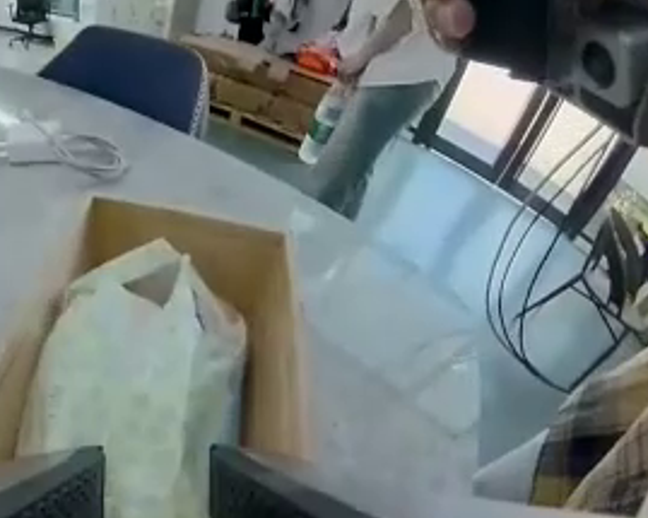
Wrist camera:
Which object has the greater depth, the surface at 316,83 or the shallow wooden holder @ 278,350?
The surface at 316,83
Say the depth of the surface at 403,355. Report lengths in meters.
0.297 meters
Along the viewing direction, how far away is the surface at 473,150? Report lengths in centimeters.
364.2 centimeters
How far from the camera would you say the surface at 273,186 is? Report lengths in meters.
0.410 meters
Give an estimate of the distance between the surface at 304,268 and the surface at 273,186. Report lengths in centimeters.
13.0 centimeters
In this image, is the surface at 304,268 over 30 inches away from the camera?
No
